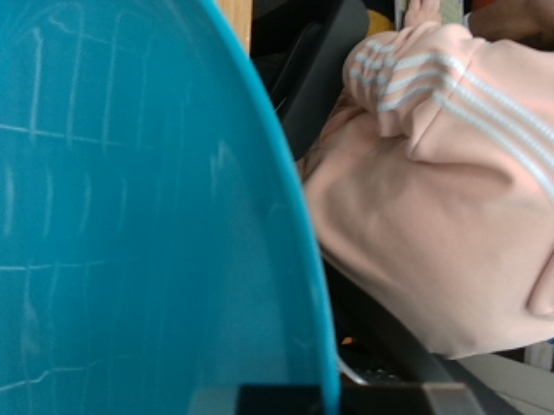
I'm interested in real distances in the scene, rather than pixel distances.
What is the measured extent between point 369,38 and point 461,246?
0.960ft

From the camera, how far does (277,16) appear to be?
1081 mm

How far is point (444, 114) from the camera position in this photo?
0.55 metres

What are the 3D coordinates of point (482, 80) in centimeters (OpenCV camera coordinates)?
(19.8, -12.8, 53.9)

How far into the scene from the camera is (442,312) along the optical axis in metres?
0.63

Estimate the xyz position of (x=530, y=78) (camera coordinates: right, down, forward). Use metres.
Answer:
(0.246, -0.129, 0.536)

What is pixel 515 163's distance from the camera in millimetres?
531

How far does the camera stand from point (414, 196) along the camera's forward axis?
0.61 m

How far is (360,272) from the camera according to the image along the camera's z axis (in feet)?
2.20

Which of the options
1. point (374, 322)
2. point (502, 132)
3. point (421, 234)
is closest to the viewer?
point (374, 322)

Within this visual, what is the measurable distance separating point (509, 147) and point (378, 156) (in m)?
0.19

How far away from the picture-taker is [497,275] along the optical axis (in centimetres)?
58.4

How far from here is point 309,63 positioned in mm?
685

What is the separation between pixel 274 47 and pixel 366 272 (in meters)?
0.64

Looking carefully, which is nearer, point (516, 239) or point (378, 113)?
point (516, 239)

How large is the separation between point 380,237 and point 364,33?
298mm

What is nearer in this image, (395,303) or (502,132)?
(502,132)
